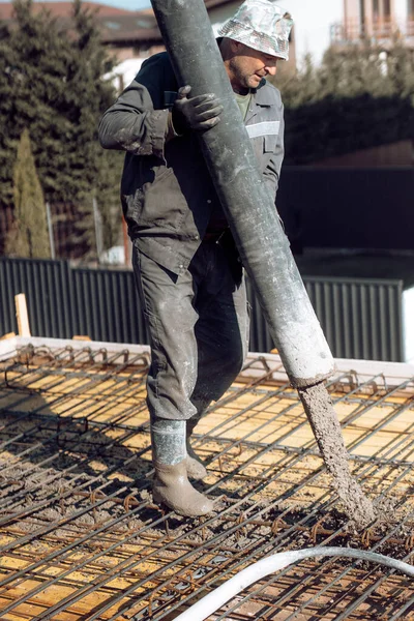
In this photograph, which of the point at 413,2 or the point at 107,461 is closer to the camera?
the point at 107,461

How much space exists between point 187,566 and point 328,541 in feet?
1.58

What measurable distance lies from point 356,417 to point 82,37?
15.7 m

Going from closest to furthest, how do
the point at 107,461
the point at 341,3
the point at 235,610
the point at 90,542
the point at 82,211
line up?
the point at 235,610 < the point at 90,542 < the point at 107,461 < the point at 82,211 < the point at 341,3

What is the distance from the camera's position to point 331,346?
314 inches

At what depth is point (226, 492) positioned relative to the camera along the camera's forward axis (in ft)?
12.2

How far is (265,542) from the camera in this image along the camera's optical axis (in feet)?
10.4

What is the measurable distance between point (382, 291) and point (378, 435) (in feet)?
11.4

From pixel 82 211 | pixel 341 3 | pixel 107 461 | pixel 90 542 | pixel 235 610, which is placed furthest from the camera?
pixel 341 3

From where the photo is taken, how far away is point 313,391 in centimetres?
319

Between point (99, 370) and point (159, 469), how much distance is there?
7.62 ft

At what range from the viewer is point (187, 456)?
3.74 meters

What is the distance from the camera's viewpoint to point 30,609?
2902mm

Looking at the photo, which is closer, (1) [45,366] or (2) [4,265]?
(1) [45,366]

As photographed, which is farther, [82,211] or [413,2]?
[413,2]

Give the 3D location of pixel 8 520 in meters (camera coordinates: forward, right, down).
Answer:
(3.39, -0.73, 0.77)

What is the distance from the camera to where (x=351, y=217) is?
1906 centimetres

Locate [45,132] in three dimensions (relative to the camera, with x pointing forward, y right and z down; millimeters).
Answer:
(18547, -3260, -3573)

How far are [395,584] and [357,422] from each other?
1646 millimetres

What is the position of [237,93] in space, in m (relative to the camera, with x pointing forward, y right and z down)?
(3.27, 0.11, -0.77)

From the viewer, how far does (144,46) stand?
2670cm

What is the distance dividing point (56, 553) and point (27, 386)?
2.43m

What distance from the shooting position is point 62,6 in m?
36.0
